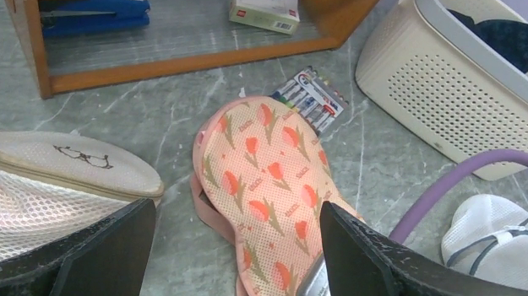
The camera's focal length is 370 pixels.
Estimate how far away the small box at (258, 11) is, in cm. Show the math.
Real size: about 11.4 cm
Opposite edges: (229, 12), (297, 11)
Size in pixels = sqrt((297 - 229)^2 + (12 - 11)^2) = 68 px
Depth = focal length * real size / size in pixels = 370 * 11.4 / 68 = 62.0 cm
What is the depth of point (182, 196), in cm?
44.0
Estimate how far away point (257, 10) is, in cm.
56.7
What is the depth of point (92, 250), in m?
0.092
